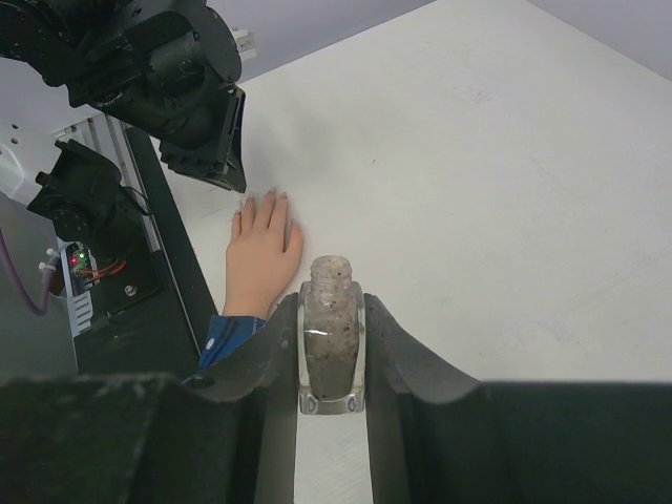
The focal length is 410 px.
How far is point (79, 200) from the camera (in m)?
0.421
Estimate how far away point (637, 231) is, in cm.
46.9
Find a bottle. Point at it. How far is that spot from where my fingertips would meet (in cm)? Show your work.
Where the fingertips would meet: at (333, 305), depth ≈ 14.9 cm
Bottle: at (332, 331), depth ≈ 11.7 cm
Forward = object depth - fingertip depth = 11.7 - 14.9 = -3.2 cm
Right of the fingertips ≈ 0.0 cm
Down from the fingertips ≈ 0.4 cm
Straight-line distance = sqrt(forward^2 + right^2 + down^2) = sqrt((-3.2)^2 + 0.0^2 + 0.4^2) = 3.2 cm
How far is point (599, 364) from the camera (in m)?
0.399
